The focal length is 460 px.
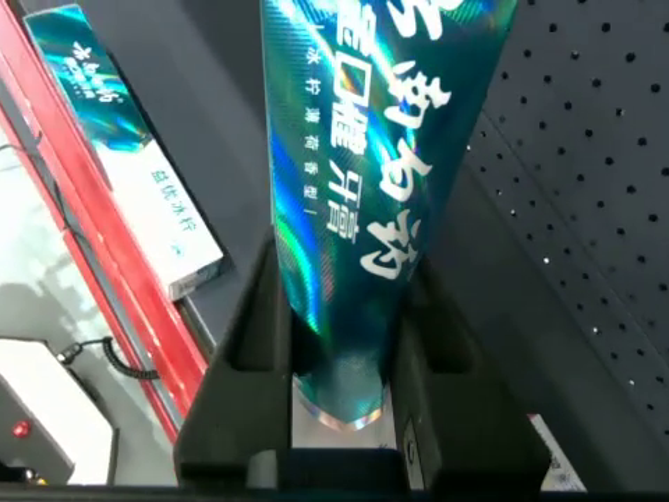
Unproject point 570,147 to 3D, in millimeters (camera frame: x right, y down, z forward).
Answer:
(206, -91, 416)

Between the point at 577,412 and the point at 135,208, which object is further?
the point at 577,412

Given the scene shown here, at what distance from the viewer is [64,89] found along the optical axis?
30.1 cm

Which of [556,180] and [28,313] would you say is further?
[28,313]

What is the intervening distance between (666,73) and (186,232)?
35.7cm

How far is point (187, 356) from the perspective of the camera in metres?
0.32

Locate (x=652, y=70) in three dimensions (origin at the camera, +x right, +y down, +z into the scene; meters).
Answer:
(0.231, -0.132, 0.350)

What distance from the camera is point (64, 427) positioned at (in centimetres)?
84.7

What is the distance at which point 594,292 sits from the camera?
0.45 m

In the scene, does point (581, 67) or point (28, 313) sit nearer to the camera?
point (581, 67)

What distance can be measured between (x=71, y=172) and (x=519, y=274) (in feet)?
1.38

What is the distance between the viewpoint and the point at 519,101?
436 mm

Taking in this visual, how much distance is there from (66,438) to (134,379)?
0.26 m

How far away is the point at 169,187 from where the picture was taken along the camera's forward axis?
0.30 m

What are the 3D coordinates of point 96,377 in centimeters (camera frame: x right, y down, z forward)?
(-59.1, 31.4, 108.7)

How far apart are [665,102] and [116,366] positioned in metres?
1.10

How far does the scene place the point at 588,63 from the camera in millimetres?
380

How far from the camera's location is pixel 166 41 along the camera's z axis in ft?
1.32

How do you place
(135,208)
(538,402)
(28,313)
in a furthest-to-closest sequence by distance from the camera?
(28,313)
(538,402)
(135,208)

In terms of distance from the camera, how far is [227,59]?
1.381 ft

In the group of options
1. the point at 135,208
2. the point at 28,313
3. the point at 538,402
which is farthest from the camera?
the point at 28,313

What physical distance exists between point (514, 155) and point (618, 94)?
0.334 feet

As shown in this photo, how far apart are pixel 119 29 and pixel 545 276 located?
18.48 inches
